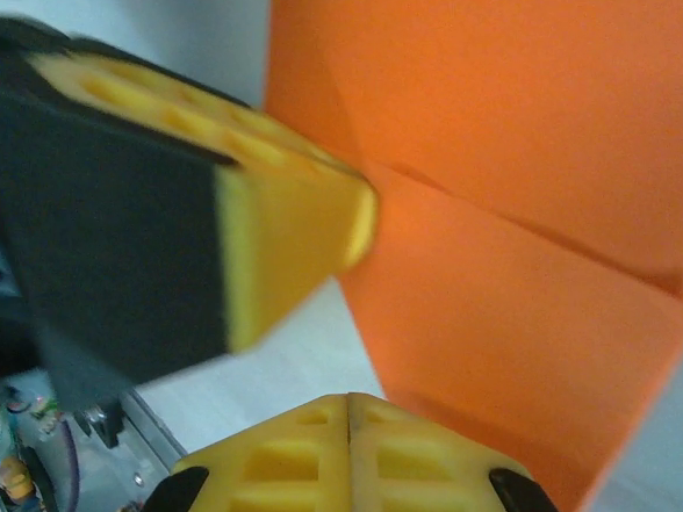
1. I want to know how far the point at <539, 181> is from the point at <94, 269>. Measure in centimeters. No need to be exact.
The distance is about 7cm.
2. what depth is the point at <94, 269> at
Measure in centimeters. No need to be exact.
Close to 7cm.
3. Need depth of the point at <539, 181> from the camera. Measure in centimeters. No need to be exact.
About 7cm.
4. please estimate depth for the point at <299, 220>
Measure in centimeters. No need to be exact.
8cm or so.
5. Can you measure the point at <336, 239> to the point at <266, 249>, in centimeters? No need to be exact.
Looks like 2cm.
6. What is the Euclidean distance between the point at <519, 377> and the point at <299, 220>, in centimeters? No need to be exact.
Looks like 5cm.
